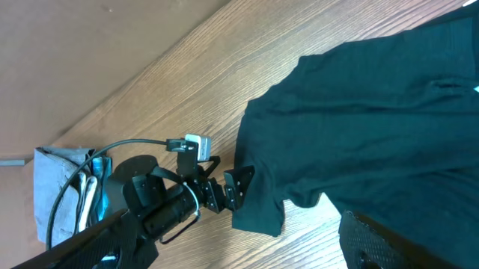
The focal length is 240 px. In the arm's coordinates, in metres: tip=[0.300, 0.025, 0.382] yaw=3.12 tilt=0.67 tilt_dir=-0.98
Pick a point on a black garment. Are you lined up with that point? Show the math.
Black garment: at (360, 131)
Going straight down, the gripper lands at: (326, 173)
Gap right in the picture ≈ 0.058 m
Gap up in the picture ≈ 0.074 m
Picture right, in the arm's axes = (cos(yaw), sin(yaw)) = (cos(3.12), sin(3.12)) = (-1.000, 0.022)
Picture up, in the arm's axes = (-sin(yaw), cos(yaw)) = (-0.022, -1.000)
Move = gap right × picture right + gap up × picture up = 0.058 × (-1.000, 0.022) + 0.074 × (-0.022, -1.000) = (-0.060, -0.073) m
Goal = tip + move = (0.300, 0.025) + (-0.060, -0.073) = (0.240, -0.048) m
Distance to move = √((-0.060)² + (-0.073)²) = 0.094 m
Lined up (within 0.02 m)? 0.094 ≥ 0.02, so no
